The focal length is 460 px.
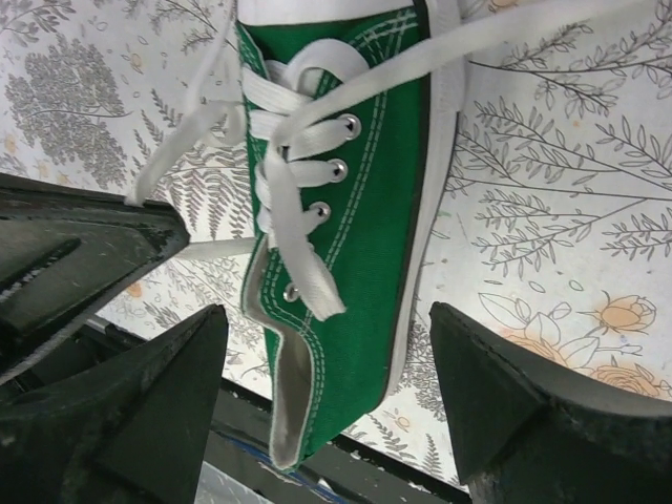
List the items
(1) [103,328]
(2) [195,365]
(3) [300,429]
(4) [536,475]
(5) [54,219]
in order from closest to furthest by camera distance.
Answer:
(4) [536,475], (2) [195,365], (5) [54,219], (3) [300,429], (1) [103,328]

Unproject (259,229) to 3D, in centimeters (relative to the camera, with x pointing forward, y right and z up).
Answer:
(18.8, -3.1, 0.9)

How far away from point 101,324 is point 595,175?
1.493 feet

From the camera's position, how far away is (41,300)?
15.5 centimetres

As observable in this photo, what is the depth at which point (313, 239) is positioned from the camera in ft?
0.609

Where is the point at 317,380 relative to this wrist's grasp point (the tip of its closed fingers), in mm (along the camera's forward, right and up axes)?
(64, -6, -41)

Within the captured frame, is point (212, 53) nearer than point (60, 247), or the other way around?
point (60, 247)

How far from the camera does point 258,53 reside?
0.170 meters

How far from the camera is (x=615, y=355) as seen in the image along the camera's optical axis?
19.5 centimetres

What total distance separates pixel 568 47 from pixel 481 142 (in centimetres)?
4.4

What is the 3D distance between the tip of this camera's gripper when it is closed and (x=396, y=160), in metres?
0.067

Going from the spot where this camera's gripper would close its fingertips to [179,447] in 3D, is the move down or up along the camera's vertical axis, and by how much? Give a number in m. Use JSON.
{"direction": "down", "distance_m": 0.024}

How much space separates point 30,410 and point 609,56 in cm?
18.5

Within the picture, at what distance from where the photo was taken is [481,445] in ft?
0.321

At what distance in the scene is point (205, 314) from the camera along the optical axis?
0.130m

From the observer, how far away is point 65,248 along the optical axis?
150 millimetres

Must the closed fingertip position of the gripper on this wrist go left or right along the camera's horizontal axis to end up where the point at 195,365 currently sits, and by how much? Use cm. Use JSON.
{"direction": "left", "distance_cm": 3.2}

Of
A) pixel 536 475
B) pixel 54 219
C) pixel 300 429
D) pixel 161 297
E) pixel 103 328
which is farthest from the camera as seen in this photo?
pixel 103 328

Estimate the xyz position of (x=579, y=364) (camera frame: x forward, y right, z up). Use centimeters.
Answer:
(20.6, 11.1, -5.1)

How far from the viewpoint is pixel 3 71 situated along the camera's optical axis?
35.3 cm

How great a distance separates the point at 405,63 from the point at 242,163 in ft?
0.443

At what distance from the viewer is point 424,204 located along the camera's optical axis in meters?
0.189

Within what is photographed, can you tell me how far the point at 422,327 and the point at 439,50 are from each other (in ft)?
0.459

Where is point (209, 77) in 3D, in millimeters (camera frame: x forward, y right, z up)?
(247, -69, 95)

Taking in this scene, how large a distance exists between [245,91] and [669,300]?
183 mm

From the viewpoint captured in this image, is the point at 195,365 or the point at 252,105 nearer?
the point at 195,365

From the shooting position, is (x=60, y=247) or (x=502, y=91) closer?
(x=60, y=247)
